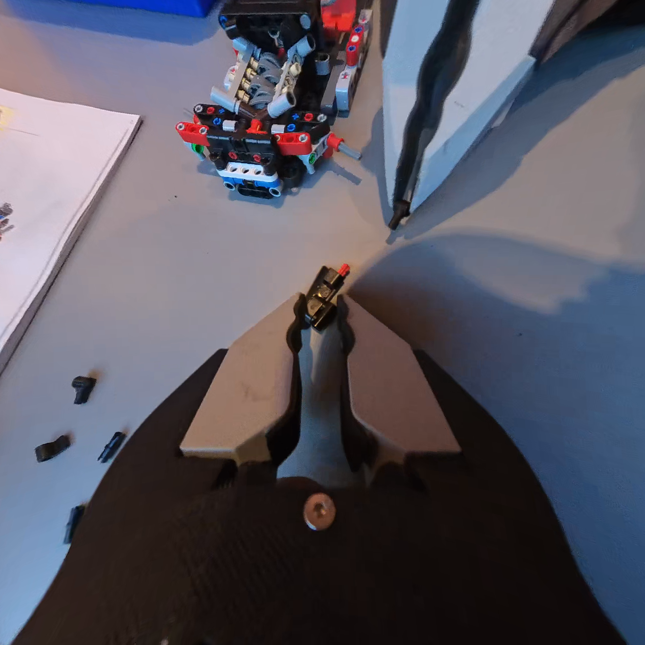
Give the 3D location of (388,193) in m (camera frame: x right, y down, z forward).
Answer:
(0.036, -0.070, 0.146)

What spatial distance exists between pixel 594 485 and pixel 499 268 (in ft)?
0.350

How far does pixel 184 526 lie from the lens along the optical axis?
0.156ft

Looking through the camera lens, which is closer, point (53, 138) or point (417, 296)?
point (417, 296)

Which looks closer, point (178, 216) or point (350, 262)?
point (350, 262)

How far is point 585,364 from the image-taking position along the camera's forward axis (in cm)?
13.0

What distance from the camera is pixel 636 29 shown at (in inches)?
6.61

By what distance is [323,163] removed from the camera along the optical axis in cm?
17.9

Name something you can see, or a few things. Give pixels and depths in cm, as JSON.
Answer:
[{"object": "open booklet", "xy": [52, 181], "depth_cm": 20.6}, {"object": "red peg", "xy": [345, 269], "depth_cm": 14.9}, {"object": "lego car", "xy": [265, 115], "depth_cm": 15.6}, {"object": "grey table", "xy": [174, 265], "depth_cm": 17.7}]

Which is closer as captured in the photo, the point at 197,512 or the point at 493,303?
the point at 197,512

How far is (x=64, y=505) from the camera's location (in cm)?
15.0

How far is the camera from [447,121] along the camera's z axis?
0.115m

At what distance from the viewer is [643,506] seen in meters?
0.114

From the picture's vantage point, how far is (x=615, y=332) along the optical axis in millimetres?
131

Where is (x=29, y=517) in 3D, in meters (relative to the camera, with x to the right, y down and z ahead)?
(-0.163, 0.109, 0.151)

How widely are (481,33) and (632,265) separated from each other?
13.1 cm

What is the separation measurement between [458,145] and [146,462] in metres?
0.158

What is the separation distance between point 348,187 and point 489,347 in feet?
0.409
